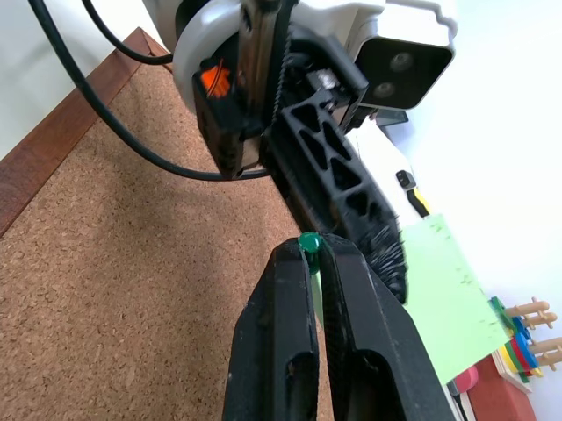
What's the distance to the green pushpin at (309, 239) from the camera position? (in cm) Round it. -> 9 cm
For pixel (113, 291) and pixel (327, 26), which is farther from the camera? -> pixel (113, 291)
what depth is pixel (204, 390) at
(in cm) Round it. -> 16 cm
